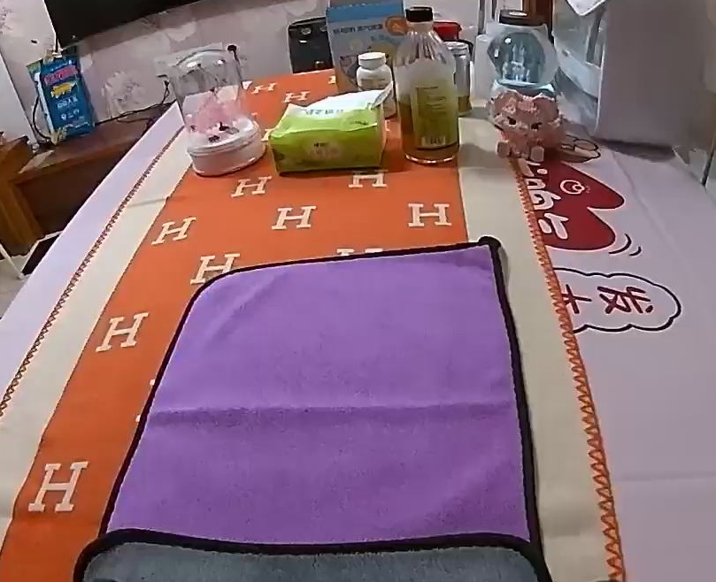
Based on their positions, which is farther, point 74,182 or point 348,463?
point 74,182

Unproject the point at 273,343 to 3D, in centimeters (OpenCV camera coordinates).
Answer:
(-7.0, 4.3, 44.5)

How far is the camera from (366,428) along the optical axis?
368 millimetres

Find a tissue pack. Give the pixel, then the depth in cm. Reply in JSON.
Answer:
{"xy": [327, 139], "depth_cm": 66.0}

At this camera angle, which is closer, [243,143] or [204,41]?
[243,143]

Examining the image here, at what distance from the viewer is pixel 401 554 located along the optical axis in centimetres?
28.6

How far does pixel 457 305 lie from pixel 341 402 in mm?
136

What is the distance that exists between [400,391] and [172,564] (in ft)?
0.661

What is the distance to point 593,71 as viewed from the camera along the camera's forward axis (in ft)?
2.122

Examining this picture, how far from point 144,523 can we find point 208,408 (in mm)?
104

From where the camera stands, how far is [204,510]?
330mm

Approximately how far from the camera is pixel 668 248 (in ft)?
1.682

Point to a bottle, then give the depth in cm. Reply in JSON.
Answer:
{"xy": [429, 103], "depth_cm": 62.2}

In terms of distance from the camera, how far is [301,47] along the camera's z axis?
2.000 metres

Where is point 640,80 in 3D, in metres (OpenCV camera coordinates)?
(0.368, -0.306, 0.624)

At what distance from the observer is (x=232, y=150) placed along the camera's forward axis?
2.362 feet

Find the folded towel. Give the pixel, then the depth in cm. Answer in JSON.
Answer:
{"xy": [327, 422], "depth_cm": 37.7}

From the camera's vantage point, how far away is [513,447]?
34.1 cm

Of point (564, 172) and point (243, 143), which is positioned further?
point (243, 143)

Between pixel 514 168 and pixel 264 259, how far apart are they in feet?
1.086

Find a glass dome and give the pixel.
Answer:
(221, 119)
